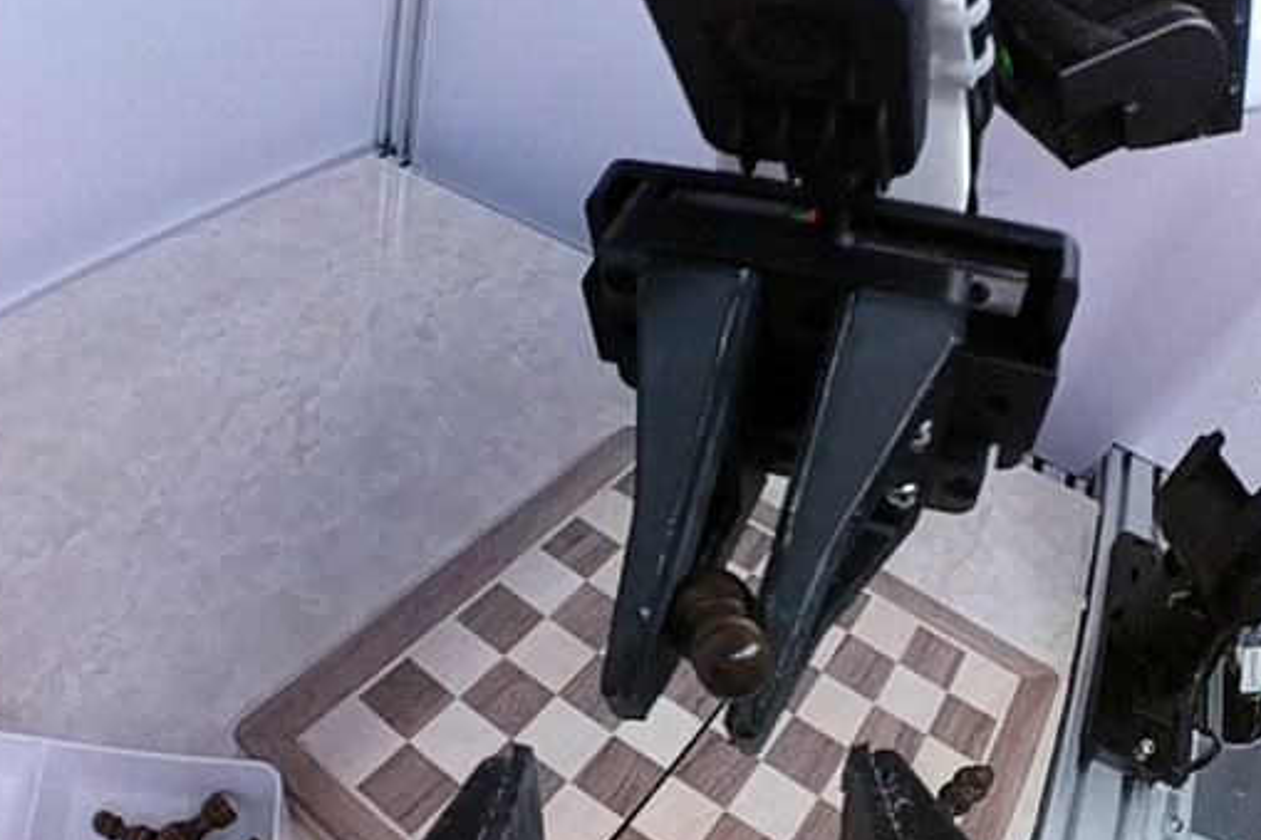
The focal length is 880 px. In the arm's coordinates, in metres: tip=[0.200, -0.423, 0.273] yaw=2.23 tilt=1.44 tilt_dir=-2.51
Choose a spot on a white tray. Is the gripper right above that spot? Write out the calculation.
White tray: at (1, 796)
Spot straight below the gripper: below the picture
Gap right in the picture ≈ -0.238 m
Gap up in the picture ≈ 0.064 m
Picture right, in the arm's axes = (cos(yaw), sin(yaw)) = (cos(2.23), sin(2.23)) = (-0.612, 0.790)
Picture up, in the arm's axes = (-sin(yaw), cos(yaw)) = (-0.790, -0.612)
Move = gap right · picture right + gap up · picture up = -0.238 · (-0.612, 0.790) + 0.064 · (-0.790, -0.612) = (0.095, -0.227) m
Target = tip + move = (0.200, -0.423) + (0.095, -0.227) = (0.295, -0.650) m
Length of the move = √(0.095² + (-0.227)²) = 0.246 m
Lined up (within 0.02 m)? 0.246 ≥ 0.02, so no
